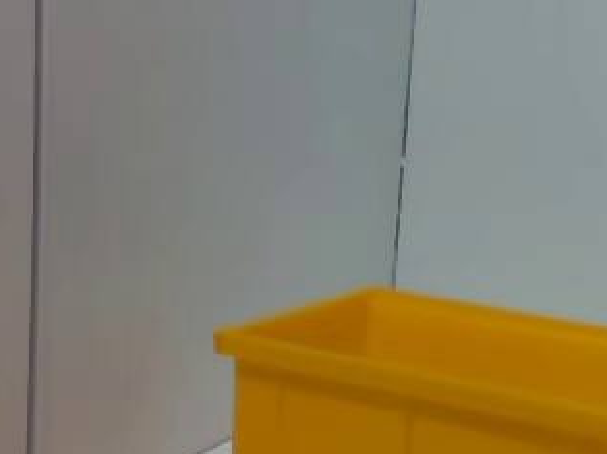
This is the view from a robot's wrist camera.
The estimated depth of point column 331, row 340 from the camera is 58.4 cm.
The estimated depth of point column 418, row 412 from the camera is 46.6 cm.
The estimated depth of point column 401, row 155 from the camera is 90.2 cm.
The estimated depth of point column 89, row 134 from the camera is 58.3 cm.
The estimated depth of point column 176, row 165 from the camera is 64.8 cm.
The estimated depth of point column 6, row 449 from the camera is 56.4 cm.
